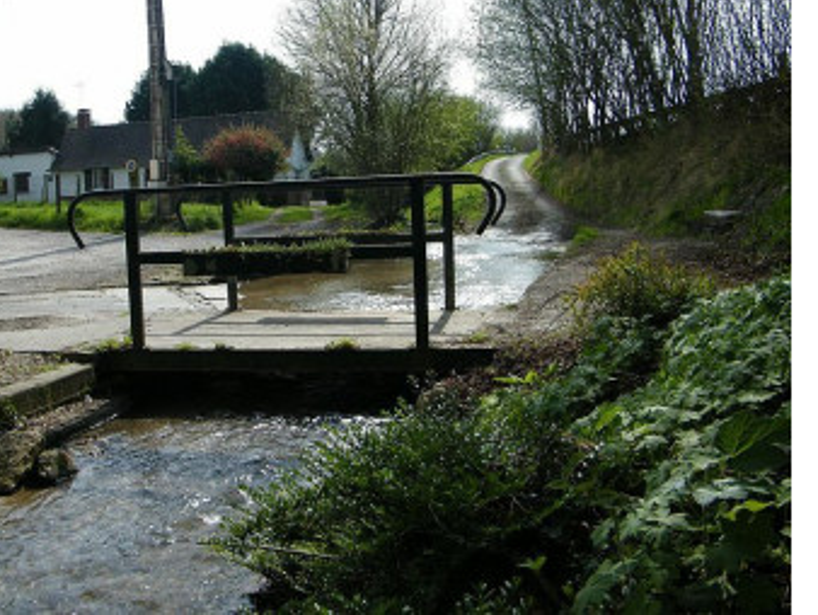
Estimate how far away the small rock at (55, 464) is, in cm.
399.1
